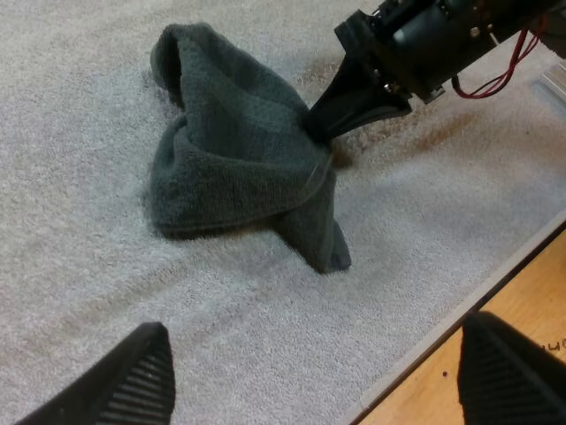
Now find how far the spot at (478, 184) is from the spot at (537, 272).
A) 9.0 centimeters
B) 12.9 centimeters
A
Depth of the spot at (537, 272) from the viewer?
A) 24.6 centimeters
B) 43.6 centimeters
B
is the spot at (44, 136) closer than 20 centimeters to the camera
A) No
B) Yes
A
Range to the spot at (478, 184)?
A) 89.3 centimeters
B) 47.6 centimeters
B
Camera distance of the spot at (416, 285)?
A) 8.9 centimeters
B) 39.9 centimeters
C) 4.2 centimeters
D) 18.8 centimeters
B
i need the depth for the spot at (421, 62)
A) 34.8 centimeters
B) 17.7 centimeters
A
